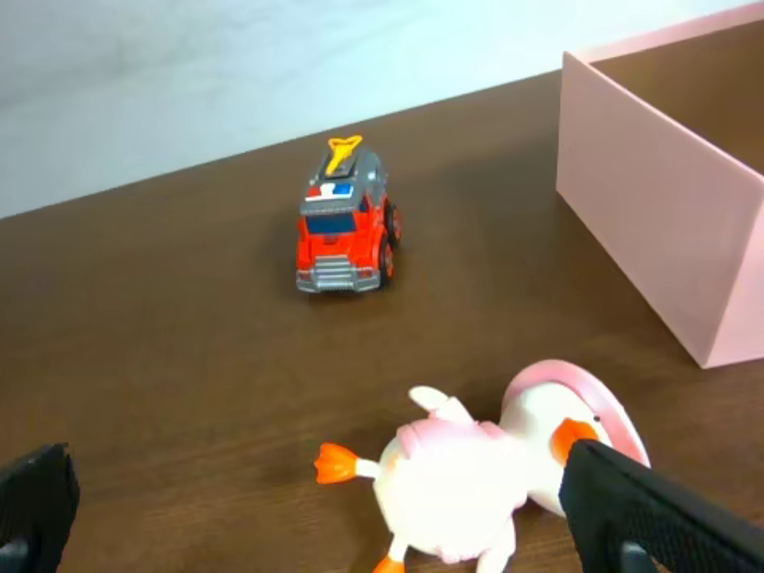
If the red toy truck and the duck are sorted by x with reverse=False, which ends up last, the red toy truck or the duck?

the duck

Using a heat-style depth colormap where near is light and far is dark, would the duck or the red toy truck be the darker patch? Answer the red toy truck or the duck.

the red toy truck

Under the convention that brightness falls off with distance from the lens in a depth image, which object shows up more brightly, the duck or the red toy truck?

the duck

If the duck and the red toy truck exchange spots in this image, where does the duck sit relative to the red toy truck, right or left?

left

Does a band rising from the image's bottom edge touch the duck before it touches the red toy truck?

yes

